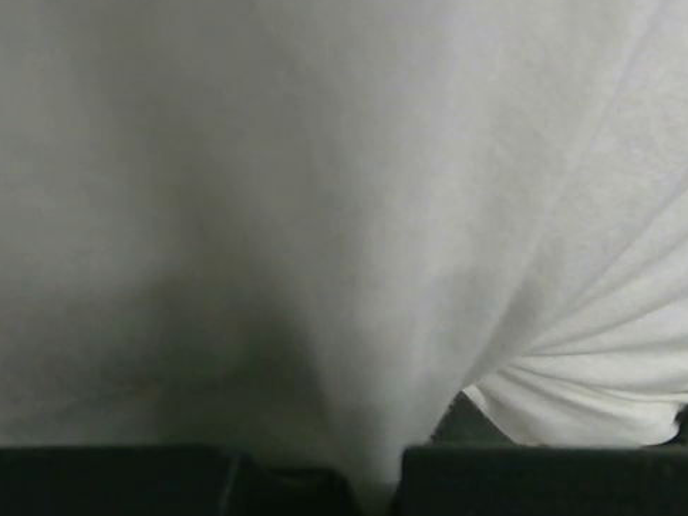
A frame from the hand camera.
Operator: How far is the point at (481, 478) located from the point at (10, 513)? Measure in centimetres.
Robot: approx. 2.5 cm
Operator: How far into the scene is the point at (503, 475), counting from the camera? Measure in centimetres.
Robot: approx. 3.2 cm
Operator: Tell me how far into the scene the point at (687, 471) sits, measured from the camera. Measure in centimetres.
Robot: approx. 3.1 cm
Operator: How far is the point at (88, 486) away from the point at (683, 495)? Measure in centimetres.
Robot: approx. 3.2 cm
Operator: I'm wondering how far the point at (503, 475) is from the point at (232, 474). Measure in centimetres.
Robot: approx. 1.5 cm
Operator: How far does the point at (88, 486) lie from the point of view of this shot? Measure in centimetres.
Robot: approx. 3.4 cm
